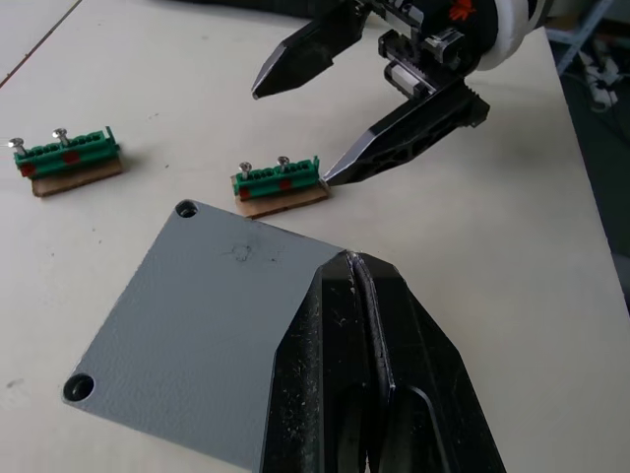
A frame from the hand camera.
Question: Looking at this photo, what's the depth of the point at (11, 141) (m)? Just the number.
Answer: 0.189

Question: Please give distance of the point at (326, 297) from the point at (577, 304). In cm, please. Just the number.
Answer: 19.4

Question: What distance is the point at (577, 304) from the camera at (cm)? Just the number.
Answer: 20.6

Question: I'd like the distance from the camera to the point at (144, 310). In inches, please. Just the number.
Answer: 4.8

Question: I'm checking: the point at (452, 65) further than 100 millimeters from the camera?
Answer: Yep

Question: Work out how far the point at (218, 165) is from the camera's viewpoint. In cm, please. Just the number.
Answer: 23.0

